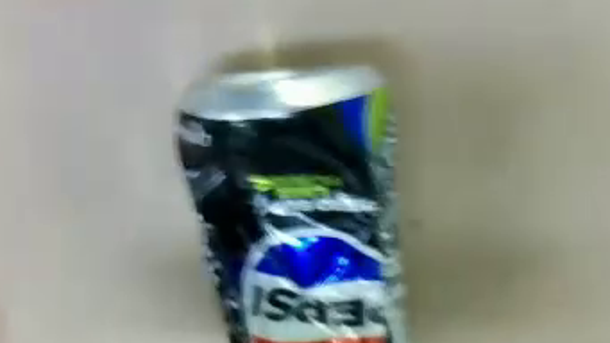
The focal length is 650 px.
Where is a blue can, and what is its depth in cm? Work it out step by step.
Pixel: (306, 281)
Endpoints: (217, 291), (397, 266)
Apparent size = √((397 - 217)² + (291 - 266)²) = 182 px
Actual size ≈ 4.6 cm
Distance from the camera = focal length × actual size / apparent size = 650 × 4.6 / 182 = 16.4 cm
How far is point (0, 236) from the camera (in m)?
0.201
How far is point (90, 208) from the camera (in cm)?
19.6
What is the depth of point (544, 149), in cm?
18.2
